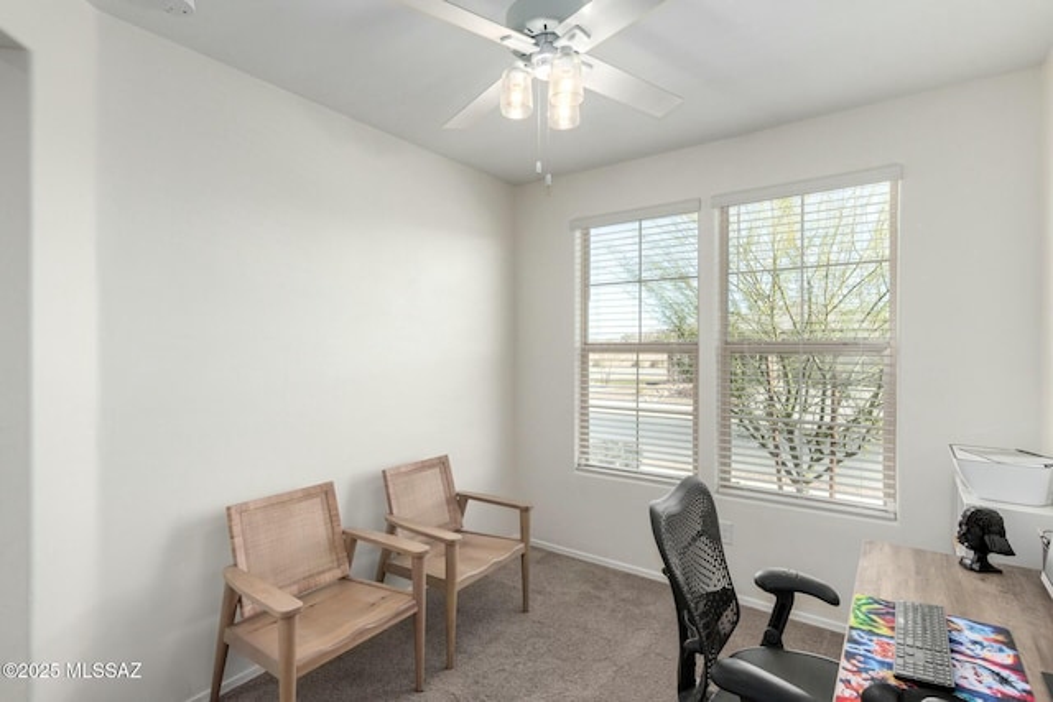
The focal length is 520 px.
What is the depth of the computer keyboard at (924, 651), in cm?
131.2
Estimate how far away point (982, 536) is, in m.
1.771
